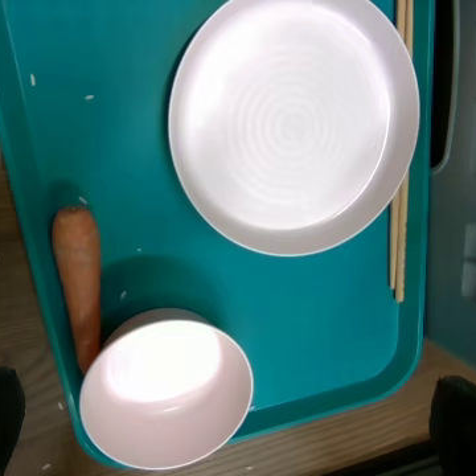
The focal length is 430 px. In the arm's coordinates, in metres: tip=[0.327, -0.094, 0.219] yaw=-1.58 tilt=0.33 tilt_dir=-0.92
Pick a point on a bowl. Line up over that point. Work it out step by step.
Bowl: pixel (167, 390)
Going straight down, the gripper lands at: (144, 208)
Offset right in the picture ≈ 0.010 m
Offset up in the picture ≈ -0.144 m
Picture right, in the arm's axes = (cos(yaw), sin(yaw)) = (cos(-1.58), sin(-1.58)) = (-0.009, -1.000)
Picture up, in the arm's axes = (-sin(yaw), cos(yaw)) = (1.000, -0.009)
Move = offset right × picture right + offset up × picture up = 0.010 × (-0.009, -1.000) + (-0.144) × (1.000, -0.009) = (-0.144, -0.009) m
Goal = tip + move = (0.327, -0.094) + (-0.144, -0.009) = (0.183, -0.103) m
Distance to move = √((-0.144)² + (-0.009)²) = 0.144 m
Already lined up (within 0.02 m)? 0.144 ≥ 0.02, so no
